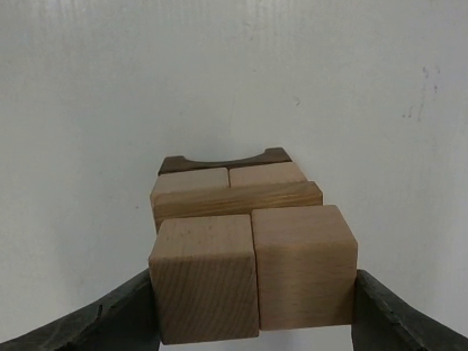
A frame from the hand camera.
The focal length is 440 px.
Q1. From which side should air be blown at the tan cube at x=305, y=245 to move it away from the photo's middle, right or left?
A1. left

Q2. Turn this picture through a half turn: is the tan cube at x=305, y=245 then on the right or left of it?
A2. left

